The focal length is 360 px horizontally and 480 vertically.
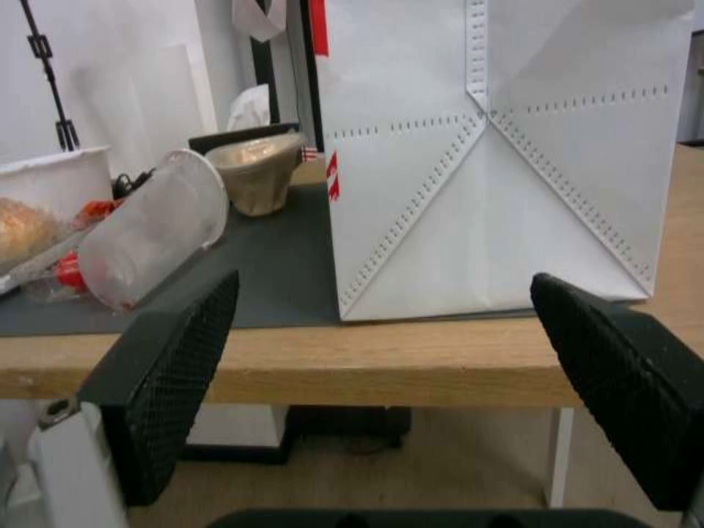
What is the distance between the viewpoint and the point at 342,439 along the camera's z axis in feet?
3.859

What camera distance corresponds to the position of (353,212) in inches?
8.24

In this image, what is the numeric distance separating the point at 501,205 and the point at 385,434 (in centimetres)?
100.8

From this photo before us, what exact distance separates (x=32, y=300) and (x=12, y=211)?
19.2cm

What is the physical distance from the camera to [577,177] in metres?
0.193

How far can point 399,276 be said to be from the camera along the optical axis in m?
0.216

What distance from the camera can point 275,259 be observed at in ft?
1.087

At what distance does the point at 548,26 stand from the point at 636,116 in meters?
0.058

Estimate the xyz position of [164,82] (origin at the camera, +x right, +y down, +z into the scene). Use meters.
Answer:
(-0.426, -0.309, 0.794)

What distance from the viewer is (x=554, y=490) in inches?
34.58

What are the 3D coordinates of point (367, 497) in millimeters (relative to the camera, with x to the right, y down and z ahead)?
(40, 493, 1002)

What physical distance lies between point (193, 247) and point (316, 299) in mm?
177

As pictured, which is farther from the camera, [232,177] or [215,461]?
[215,461]

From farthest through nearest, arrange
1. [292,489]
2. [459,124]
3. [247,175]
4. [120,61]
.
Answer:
[292,489], [120,61], [247,175], [459,124]

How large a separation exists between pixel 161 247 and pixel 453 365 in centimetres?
26.4

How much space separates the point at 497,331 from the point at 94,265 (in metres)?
0.305

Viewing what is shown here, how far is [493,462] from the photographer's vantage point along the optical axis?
1038mm

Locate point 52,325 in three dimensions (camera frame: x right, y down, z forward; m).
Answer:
(-0.253, 0.038, 0.296)

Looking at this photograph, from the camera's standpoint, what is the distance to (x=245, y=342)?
0.740 ft

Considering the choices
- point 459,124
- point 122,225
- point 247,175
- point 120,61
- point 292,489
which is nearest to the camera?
point 459,124

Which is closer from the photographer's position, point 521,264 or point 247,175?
point 521,264

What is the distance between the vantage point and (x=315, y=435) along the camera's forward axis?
3.962ft
